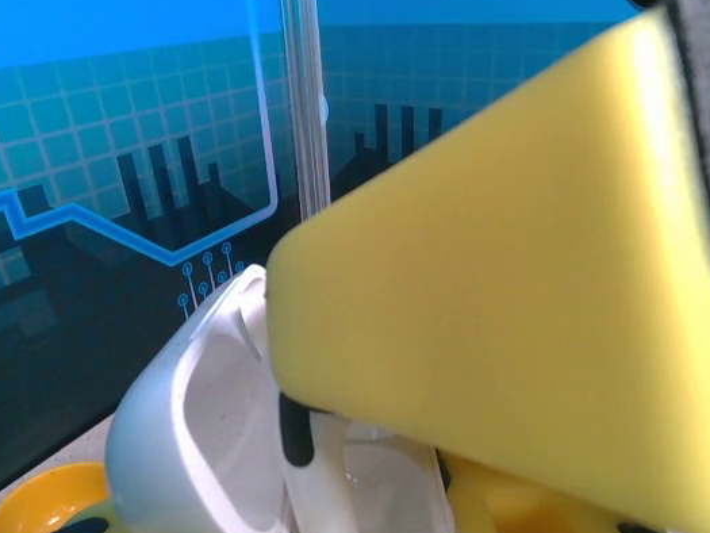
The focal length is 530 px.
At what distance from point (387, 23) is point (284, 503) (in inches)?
29.13

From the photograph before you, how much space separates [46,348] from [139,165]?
0.230m

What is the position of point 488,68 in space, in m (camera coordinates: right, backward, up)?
(0.168, -0.660, 0.248)

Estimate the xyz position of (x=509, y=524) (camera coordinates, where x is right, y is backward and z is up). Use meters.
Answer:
(0.020, -0.067, -0.033)

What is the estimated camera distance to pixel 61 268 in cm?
56.5

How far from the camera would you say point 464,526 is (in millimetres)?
61

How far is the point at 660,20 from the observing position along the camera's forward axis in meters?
0.032

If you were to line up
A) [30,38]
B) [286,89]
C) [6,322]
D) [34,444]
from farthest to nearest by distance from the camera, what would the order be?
[286,89], [34,444], [6,322], [30,38]

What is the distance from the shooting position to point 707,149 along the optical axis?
31mm

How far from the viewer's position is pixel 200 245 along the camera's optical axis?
72.3 centimetres

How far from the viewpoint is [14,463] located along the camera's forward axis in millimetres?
561

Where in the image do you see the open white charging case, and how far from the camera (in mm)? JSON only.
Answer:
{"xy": [191, 463], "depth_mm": 46}

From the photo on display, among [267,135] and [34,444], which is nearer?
[34,444]

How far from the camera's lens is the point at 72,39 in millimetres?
526

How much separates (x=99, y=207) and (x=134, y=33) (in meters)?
0.197

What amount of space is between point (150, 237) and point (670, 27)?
67.9 cm

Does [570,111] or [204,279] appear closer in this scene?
[570,111]

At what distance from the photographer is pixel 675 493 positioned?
0.100 feet
